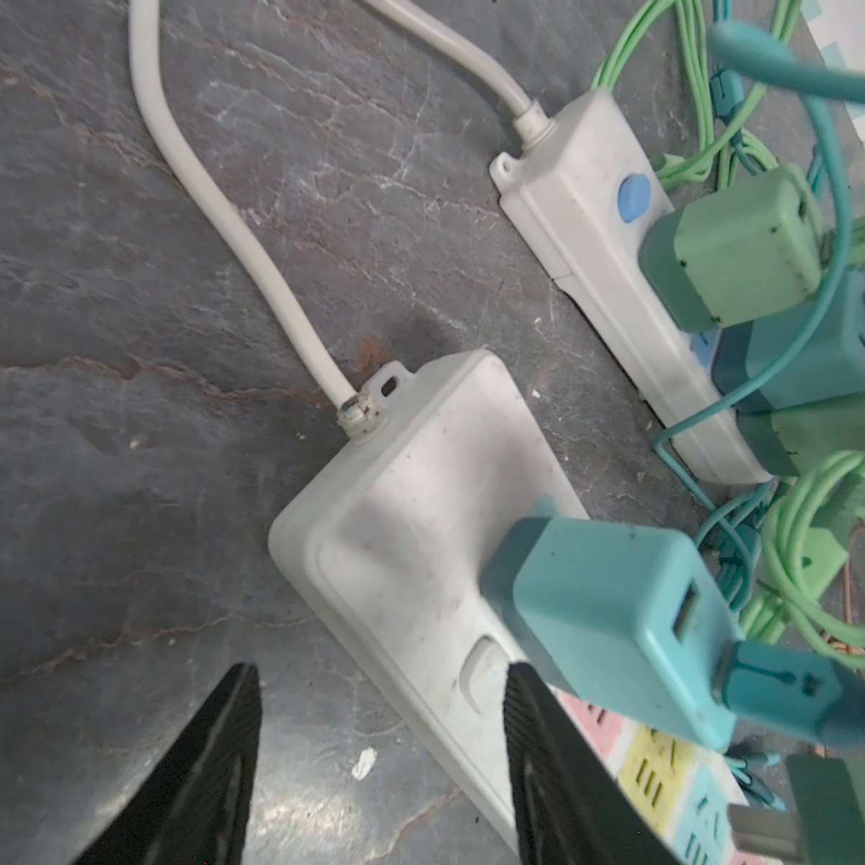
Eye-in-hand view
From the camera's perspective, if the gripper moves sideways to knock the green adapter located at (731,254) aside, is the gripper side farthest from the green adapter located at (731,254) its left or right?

Left

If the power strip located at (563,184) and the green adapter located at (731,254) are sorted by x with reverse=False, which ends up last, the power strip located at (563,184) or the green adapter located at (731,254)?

The green adapter

